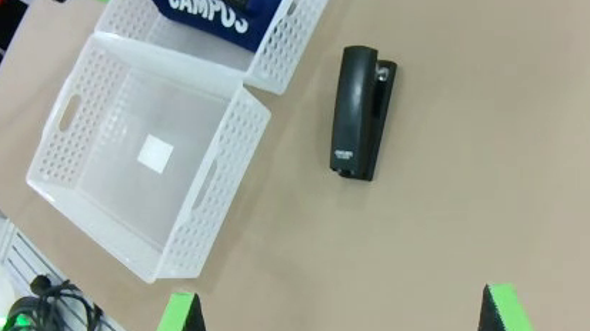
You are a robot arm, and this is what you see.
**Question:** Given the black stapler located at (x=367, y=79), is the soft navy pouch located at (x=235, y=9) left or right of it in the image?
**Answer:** Left.

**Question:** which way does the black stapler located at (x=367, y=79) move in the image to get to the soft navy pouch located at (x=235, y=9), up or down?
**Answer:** Up.

